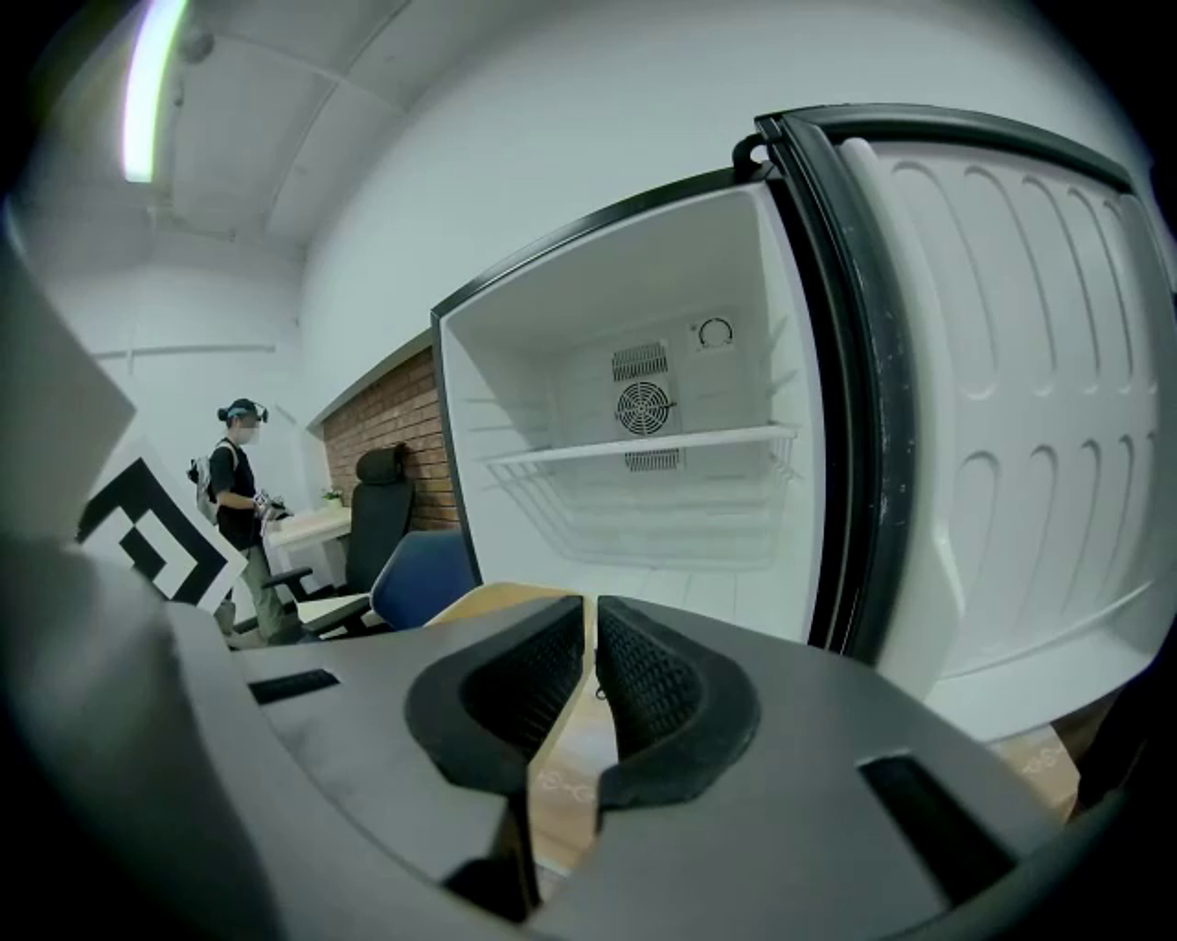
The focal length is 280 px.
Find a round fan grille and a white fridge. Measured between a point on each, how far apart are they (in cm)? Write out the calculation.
Round fan grille: at (644, 407), depth: about 42.7 cm
White fridge: at (828, 374), depth: about 14.6 cm
Offset across the image: about 7.8 cm
Depth offset = 42.7 - 14.6 = 28.1 cm
Total distance = sqrt(offset across the image^2 + depth offset^2) = sqrt(7.8^2 + 28.1^2) = 29.2 cm
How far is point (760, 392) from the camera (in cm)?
33.9
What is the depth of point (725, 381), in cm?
36.9
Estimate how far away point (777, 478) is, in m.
0.29
